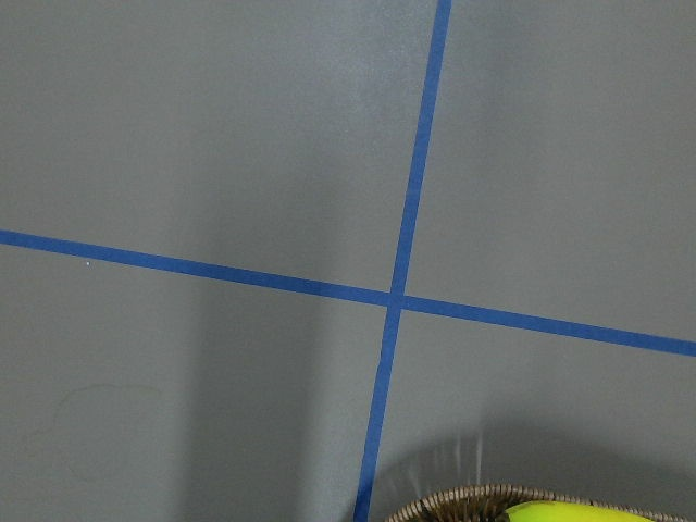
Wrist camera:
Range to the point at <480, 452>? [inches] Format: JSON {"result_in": 13.8}
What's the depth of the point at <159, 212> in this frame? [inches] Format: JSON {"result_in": 14.5}
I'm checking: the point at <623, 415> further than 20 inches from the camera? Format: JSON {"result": false}
